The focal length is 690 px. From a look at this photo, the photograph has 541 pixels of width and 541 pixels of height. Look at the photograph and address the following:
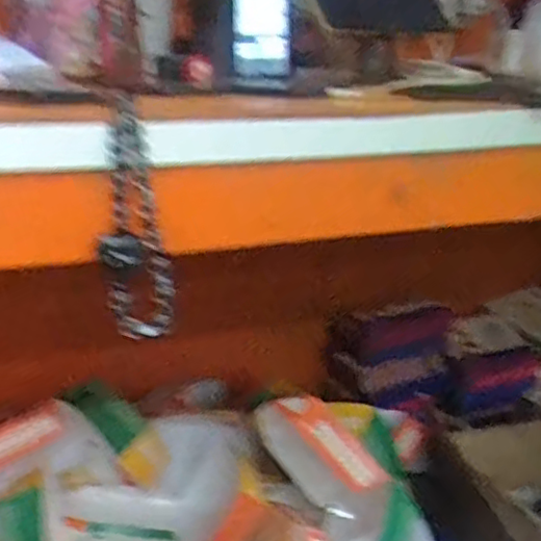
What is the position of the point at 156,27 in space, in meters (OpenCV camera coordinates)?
(-0.169, -0.360, 1.013)

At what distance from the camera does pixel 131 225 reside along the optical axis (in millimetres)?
363

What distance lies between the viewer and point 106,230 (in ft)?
1.173

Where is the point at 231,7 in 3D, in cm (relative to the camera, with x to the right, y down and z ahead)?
(-5.4, -36.6, 94.9)

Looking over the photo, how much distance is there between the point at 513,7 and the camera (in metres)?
1.078

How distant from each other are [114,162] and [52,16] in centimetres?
63.0

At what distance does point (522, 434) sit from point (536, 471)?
2.01 inches

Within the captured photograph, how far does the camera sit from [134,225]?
0.363 metres

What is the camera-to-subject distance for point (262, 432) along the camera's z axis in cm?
74.6

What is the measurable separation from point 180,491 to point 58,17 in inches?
23.63

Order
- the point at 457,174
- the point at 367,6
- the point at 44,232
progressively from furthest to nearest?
the point at 367,6 > the point at 457,174 > the point at 44,232

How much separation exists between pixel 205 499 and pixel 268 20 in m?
0.642

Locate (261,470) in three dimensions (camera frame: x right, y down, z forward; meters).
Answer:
(-0.010, 0.233, 0.807)

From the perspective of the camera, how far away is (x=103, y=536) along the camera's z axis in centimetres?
70.0

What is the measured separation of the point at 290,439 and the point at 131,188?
0.430 meters

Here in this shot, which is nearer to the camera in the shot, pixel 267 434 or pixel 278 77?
pixel 267 434

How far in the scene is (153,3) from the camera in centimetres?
99.6

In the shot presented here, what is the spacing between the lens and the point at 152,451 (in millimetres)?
719

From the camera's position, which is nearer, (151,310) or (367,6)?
(151,310)

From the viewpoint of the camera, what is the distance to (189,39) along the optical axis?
99.0cm

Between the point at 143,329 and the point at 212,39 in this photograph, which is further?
the point at 212,39

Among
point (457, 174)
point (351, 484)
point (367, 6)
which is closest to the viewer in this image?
point (457, 174)

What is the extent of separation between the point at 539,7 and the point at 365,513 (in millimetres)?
738
